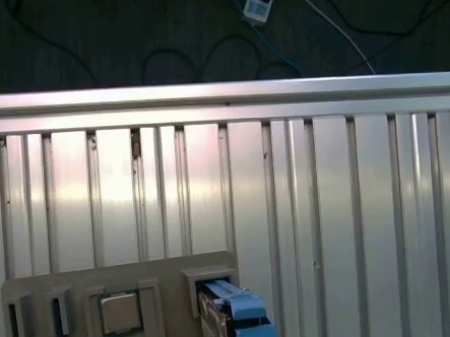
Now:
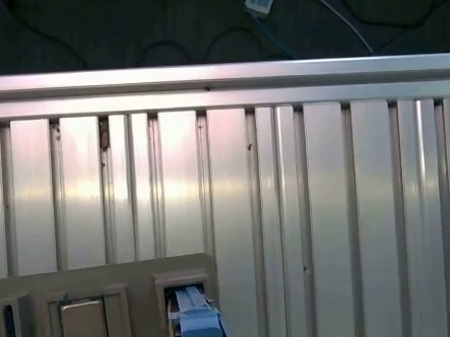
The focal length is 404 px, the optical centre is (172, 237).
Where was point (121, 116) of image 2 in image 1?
[151, 128]
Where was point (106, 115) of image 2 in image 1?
[137, 127]
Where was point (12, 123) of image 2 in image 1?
[53, 134]
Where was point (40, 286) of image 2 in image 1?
[80, 281]
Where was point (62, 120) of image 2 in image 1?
[98, 132]
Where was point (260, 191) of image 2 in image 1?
[275, 196]
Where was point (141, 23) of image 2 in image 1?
[143, 31]
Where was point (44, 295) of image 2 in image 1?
[84, 289]
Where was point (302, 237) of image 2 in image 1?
[312, 236]
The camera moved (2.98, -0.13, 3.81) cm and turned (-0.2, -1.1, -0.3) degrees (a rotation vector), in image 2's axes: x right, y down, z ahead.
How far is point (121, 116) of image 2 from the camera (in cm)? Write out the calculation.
Same point in image 1: (151, 128)
Lens distortion: small
With the camera's turn undone = (151, 128) rotated by (0.2, 1.1, 0.3) degrees = (159, 126)
Shift in x = 159 - 121 = 38 px
Pixels from centre = 159 - 172 = -13 px
Depth = (focal length * move right - pixels from centre * move ahead) / shift = (404 * 2.98 - (-13) * 3.81) / 38 = (1203.92 - (-49.53)) / 38 = 1253.45 / 38 = 33.0 cm
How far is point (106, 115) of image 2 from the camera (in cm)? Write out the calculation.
Same point in image 1: (137, 127)
Lens distortion: small
With the camera's turn undone = (137, 127) rotated by (0.2, 1.1, 0.3) degrees = (145, 125)
Shift in x = 145 - 106 = 39 px
Pixels from centre = 145 - 172 = -27 px
Depth = (focal length * move right - pixels from centre * move ahead) / shift = (404 * 2.98 - (-27) * 3.81) / 39 = (1203.92 - (-102.87)) / 39 = 1306.79 / 39 = 33.5 cm
